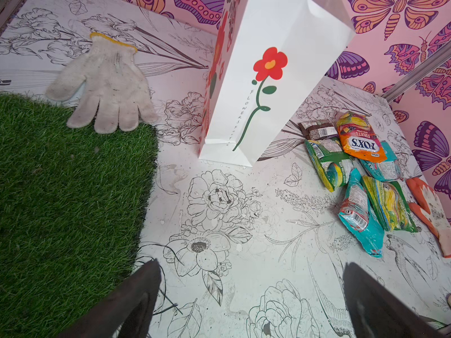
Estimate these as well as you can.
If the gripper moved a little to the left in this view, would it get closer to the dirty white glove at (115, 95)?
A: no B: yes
B
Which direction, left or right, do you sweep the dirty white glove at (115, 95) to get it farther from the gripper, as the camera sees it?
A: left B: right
A
